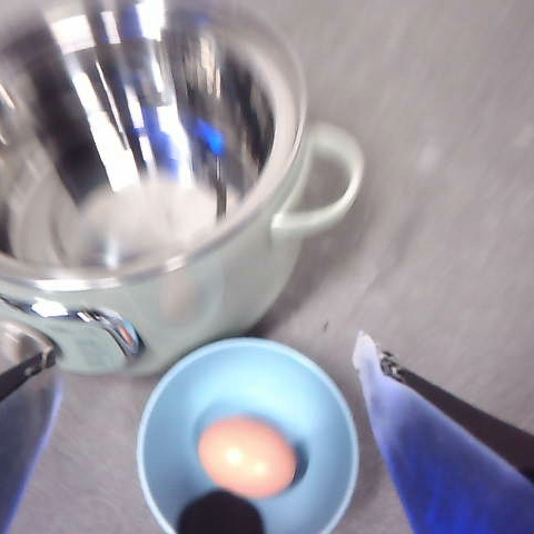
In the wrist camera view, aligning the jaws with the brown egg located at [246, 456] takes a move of 1 inch to the right and 5 inches down.
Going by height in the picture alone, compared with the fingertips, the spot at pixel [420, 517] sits lower.
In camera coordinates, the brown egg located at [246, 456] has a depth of 11 inches.
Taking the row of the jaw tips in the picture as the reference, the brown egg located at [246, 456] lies below it.
